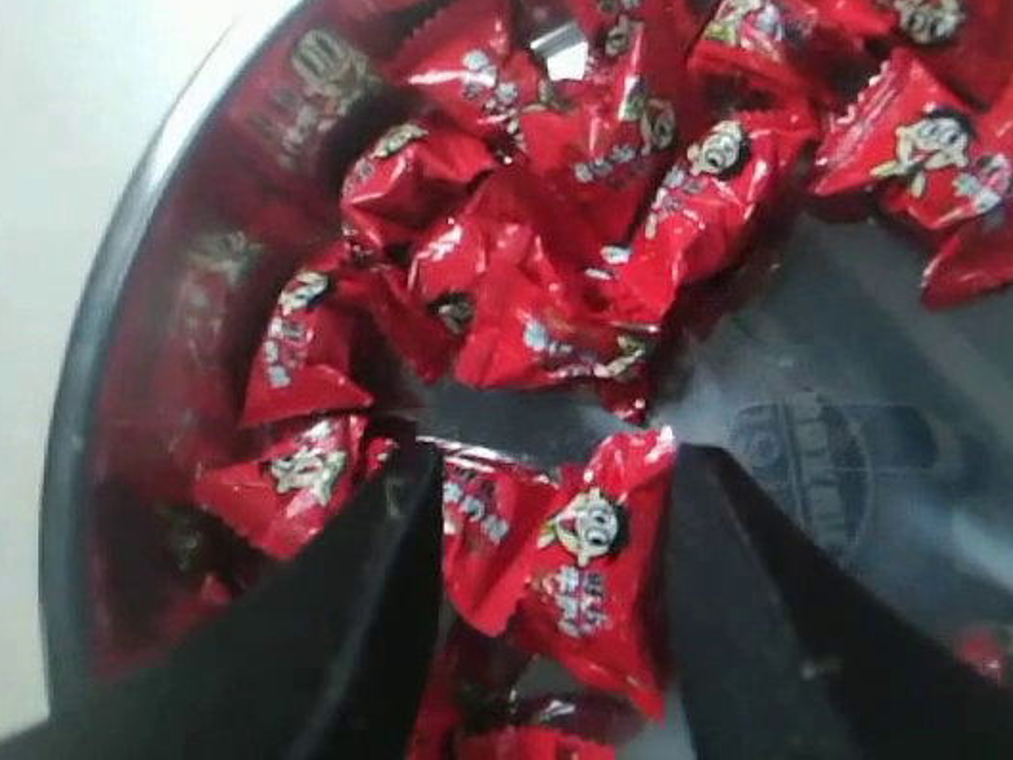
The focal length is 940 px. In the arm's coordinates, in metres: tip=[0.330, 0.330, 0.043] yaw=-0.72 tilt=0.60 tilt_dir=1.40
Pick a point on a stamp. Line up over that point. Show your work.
Stamp: pixel (818, 475)
Spot straight below the gripper: (632, 488)
Gap right in the image ≈ 0.029 m
Gap up in the image ≈ 0.002 m
Image right, in the arm's axes = (cos(yaw), sin(yaw)) = (cos(-0.72), sin(-0.72)) = (0.752, -0.659)
Image up, in the arm's axes = (-sin(yaw), cos(yaw)) = (0.659, 0.752)
Move = gap right × image right + gap up × image up = 0.029 × (0.752, -0.659) + 0.002 × (0.659, 0.752) = (0.023, -0.018) m
Target = tip + move = (0.330, 0.330) + (0.023, -0.018) = (0.353, 0.312) m
Distance to move = √(0.023² + (-0.018)²) = 0.029 m
Lined up before the move (within 0.02 m)? 0.029 ≥ 0.02, so no
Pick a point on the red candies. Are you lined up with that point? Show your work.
Red candies: pixel (573, 552)
Spot straight below the gripper: (632, 488)
Gap right in the image ≈ -0.008 m
Gap up in the image ≈ -0.010 m
Image right, in the arm's axes = (cos(yaw), sin(yaw)) = (cos(-0.72), sin(-0.72)) = (0.752, -0.659)
Image up, in the arm's axes = (-sin(yaw), cos(yaw)) = (0.659, 0.752)
Move = gap right × image right + gap up × image up = -0.008 × (0.752, -0.659) + (-0.010) × (0.659, 0.752) = (-0.013, -0.002) m
Target = tip + move = (0.330, 0.330) + (-0.013, -0.002) = (0.317, 0.328) m
Distance to move = √((-0.013)² + (-0.002)²) = 0.013 m
Lined up (within 0.02 m)? 0.013 < 0.02, so yes
